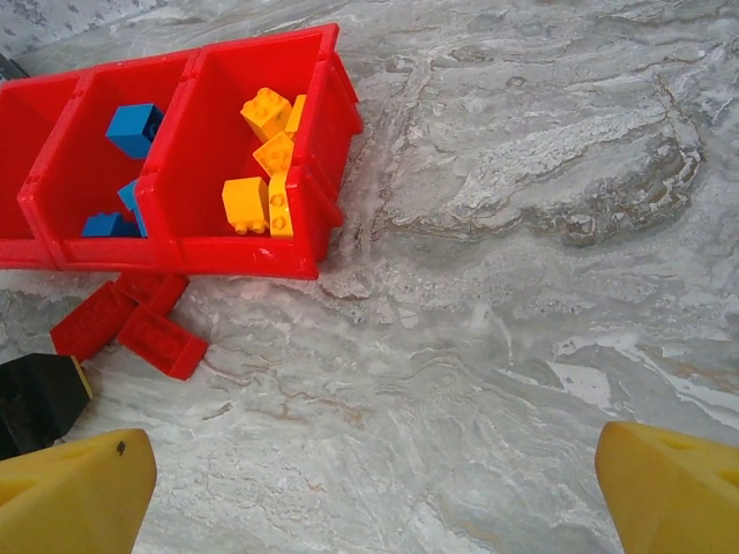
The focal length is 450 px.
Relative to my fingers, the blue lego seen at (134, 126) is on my left.
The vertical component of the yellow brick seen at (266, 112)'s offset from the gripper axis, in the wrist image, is 1.5 in up.
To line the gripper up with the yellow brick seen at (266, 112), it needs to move 3.3 in to the left.
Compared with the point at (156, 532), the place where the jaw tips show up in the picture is higher.
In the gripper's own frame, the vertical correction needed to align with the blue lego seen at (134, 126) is 1.1 in up.
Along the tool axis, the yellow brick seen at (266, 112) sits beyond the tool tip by 12.4 in.
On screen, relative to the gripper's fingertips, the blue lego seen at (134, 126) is higher.
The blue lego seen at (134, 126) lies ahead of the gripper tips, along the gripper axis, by 12.5 in.
